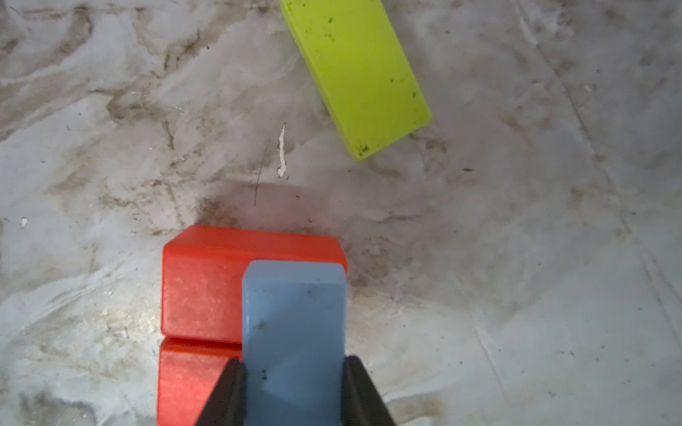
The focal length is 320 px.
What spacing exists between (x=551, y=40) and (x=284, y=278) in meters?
0.130

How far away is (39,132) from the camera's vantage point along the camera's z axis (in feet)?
0.367

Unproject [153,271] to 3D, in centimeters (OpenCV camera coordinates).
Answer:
(-7.9, 2.3, 12.7)

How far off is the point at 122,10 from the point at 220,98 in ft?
0.160

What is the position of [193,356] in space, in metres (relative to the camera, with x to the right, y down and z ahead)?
(-0.049, 0.044, 0.104)

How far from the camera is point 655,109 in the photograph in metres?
0.141

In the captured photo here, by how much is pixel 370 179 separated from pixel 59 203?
0.128 m

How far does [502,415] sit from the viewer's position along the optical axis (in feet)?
0.514

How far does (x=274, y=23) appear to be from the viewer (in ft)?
0.385

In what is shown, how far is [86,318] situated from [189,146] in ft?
0.273

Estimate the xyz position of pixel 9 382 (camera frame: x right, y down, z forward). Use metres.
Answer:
(-0.146, 0.070, 0.127)

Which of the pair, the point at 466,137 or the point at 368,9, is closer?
the point at 368,9

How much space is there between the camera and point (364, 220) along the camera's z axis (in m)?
0.135

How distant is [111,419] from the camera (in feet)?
0.446

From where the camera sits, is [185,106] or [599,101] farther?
[599,101]

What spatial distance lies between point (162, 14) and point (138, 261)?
93 mm

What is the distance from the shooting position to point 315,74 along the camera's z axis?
111 millimetres

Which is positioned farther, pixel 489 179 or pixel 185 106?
pixel 489 179

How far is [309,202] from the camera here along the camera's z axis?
0.131 m

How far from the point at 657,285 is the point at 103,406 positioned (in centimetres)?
23.8

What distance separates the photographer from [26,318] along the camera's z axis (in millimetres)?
124
